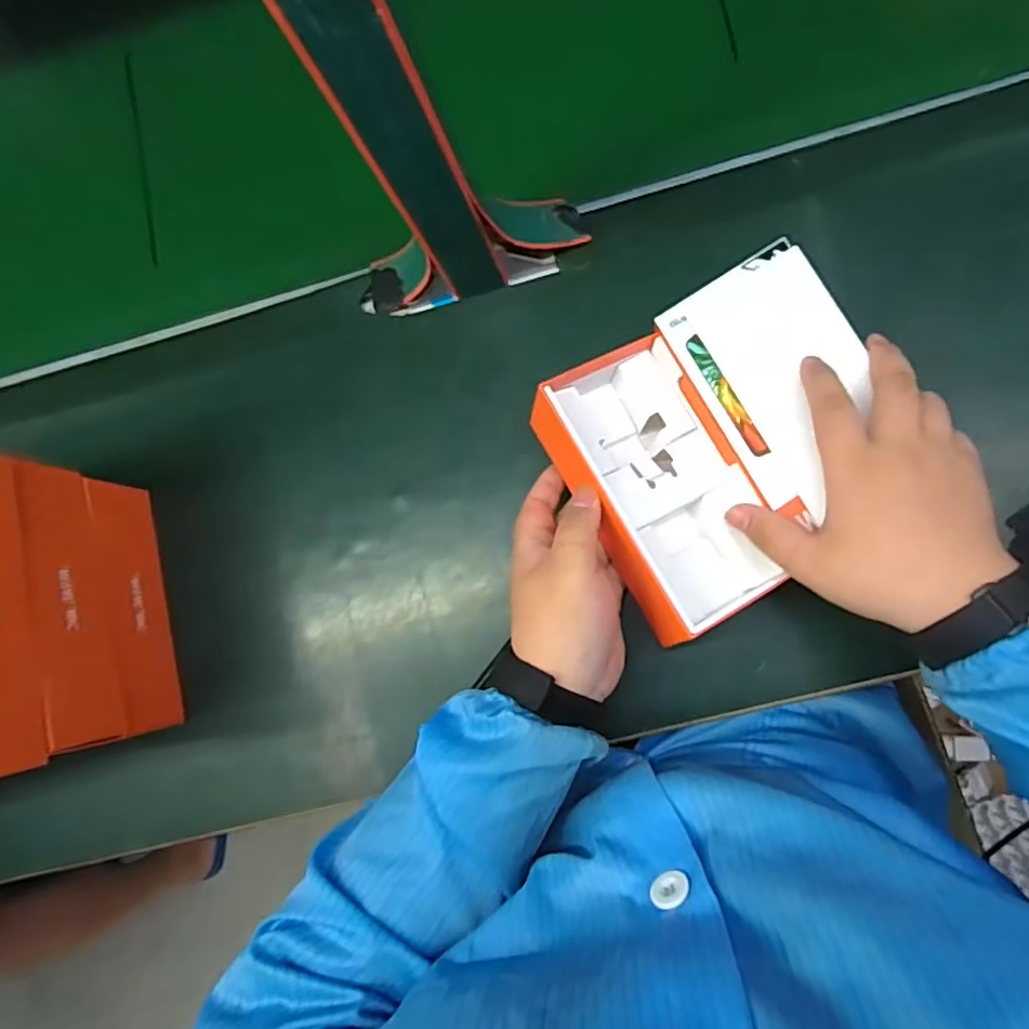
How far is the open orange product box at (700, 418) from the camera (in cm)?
41.5
